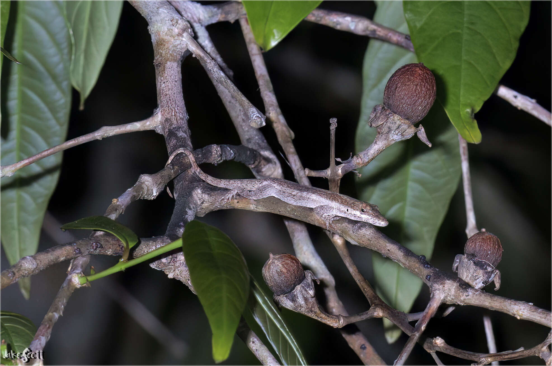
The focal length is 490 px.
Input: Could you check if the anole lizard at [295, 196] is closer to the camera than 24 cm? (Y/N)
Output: Y
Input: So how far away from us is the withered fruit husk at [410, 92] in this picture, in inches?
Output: 5.6
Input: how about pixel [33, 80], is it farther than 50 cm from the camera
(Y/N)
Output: N
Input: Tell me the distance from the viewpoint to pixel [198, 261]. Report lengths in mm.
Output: 124
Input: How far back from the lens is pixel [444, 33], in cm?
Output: 17.5
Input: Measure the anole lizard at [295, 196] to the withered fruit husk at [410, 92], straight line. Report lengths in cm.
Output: 4.9
